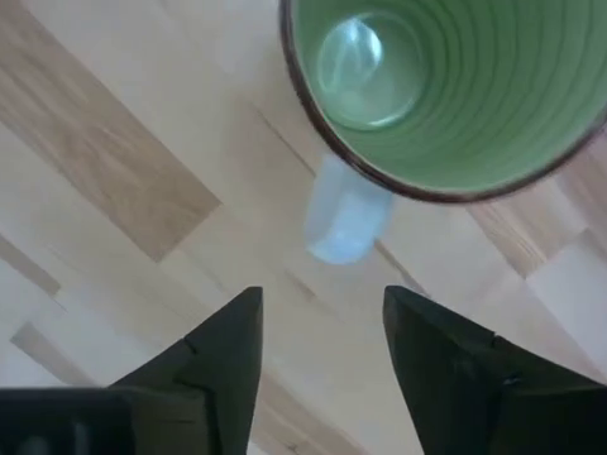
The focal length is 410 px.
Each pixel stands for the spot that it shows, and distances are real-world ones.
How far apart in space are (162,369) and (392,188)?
6.8 cm

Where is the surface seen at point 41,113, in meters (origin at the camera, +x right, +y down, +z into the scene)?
(-0.122, -0.053, 0.184)

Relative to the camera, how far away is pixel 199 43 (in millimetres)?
184

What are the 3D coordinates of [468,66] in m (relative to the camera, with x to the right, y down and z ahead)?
(0.064, -0.062, 0.161)

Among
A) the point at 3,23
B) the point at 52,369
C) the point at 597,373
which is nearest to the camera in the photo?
the point at 3,23

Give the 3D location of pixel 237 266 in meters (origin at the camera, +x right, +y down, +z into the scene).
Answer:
(-0.035, 0.020, 0.211)

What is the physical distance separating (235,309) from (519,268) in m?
0.191

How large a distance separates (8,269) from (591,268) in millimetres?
310

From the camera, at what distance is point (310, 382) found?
232mm

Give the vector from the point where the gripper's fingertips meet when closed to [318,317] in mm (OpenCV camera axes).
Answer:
(2, 30, 113)

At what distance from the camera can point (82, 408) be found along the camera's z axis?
3.5 centimetres

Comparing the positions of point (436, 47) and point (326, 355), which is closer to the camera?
point (436, 47)

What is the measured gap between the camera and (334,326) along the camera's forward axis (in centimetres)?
22.5

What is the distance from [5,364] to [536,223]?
29.5 cm

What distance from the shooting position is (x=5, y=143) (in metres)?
0.185

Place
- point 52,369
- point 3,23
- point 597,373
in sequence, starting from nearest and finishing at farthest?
point 3,23 < point 52,369 < point 597,373

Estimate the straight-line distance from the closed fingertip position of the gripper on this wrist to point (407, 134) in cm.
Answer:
9.8

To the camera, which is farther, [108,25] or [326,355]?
[326,355]

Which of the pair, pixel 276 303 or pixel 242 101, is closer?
pixel 242 101

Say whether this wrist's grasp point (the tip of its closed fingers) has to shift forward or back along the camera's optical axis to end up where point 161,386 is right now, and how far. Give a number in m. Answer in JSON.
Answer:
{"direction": "back", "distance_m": 0.052}

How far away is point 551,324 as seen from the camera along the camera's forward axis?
0.780 feet

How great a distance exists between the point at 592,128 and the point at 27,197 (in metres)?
0.224

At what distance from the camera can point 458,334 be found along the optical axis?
0.249 ft

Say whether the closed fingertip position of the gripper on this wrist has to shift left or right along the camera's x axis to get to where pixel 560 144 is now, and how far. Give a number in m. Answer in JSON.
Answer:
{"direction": "right", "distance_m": 0.060}

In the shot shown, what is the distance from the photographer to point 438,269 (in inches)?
8.77

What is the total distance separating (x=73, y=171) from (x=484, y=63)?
184mm

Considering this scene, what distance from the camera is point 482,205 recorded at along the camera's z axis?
21.7 centimetres
